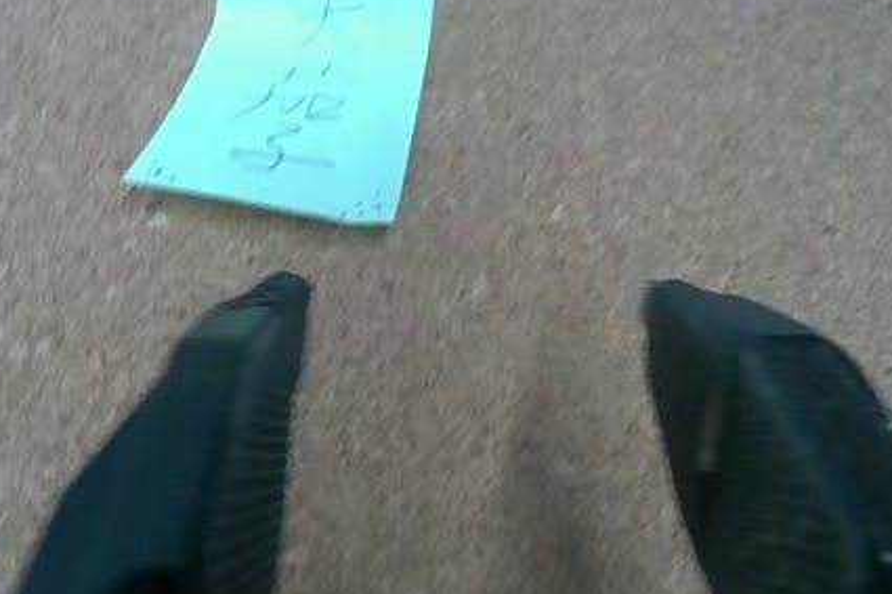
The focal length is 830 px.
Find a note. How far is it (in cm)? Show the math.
Location: (292, 118)
Opposite edges: (197, 62), (418, 103)
Apparent size = sqrt((418 - 197)**2 + (103 - 62)**2) = 225 px
Actual size ~ 5.0 cm
Depth = focal length * actual size / apparent size = 830 * 5.0 / 225 = 18.4 cm
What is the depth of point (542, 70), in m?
0.190
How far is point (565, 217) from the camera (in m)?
0.163
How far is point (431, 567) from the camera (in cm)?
11.9
